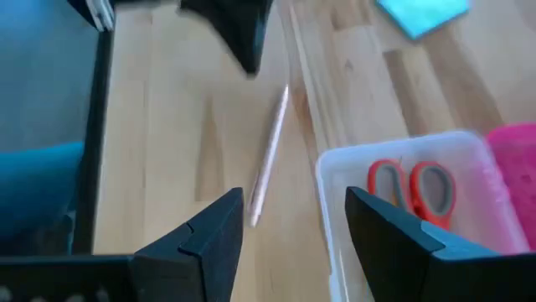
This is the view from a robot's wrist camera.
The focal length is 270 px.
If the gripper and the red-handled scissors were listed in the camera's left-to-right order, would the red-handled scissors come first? no
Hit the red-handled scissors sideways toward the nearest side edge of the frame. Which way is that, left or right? right
